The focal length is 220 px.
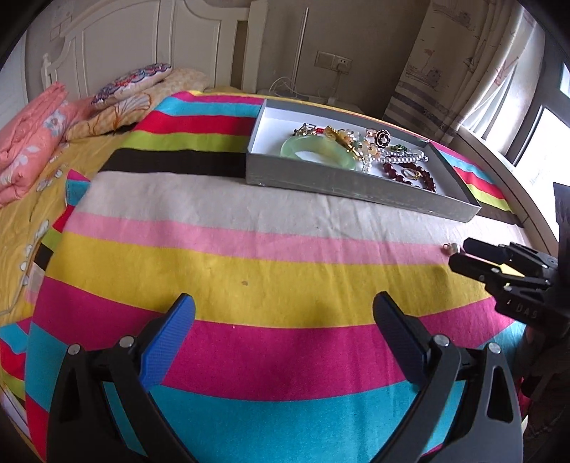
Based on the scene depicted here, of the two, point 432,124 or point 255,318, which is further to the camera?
point 432,124

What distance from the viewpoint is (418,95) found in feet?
2.02

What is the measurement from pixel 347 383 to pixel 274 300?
0.223 ft

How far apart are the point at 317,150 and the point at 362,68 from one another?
984 millimetres

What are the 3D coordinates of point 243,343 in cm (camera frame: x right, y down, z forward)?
(-2.2, 6.0, 10.9)

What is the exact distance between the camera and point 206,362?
0.10m

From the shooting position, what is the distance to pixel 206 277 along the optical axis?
0.428 ft

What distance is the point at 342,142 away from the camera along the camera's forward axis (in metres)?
0.21

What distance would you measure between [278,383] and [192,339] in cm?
5.3

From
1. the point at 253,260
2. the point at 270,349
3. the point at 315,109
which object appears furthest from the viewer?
the point at 315,109

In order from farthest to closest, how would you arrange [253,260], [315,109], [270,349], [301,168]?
1. [315,109]
2. [301,168]
3. [253,260]
4. [270,349]

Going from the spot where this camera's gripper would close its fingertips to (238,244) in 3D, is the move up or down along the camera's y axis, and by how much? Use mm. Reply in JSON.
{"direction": "up", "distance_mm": 28}

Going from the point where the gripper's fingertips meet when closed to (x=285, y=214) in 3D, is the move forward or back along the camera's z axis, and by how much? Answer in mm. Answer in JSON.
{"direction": "forward", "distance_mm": 44}

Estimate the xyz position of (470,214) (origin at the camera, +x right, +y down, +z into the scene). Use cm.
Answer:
(23.8, -2.6, 20.5)

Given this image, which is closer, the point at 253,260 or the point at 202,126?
the point at 253,260

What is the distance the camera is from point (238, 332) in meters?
0.11

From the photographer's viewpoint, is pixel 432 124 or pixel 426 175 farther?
pixel 432 124

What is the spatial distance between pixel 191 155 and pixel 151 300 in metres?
0.16

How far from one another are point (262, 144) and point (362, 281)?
181 mm

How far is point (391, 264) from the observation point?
15.9cm

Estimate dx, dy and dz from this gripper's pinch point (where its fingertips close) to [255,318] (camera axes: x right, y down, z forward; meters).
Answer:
(-0.016, 0.013, -0.011)

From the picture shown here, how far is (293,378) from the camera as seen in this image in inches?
3.96

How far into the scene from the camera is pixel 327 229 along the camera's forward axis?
0.17 m

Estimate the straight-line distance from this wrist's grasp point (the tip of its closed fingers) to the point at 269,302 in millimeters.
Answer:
11

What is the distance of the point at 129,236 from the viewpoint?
0.14 meters

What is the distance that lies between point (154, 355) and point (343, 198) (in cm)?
18.8

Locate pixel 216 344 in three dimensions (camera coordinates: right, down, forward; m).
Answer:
(-0.037, 0.060, 0.106)
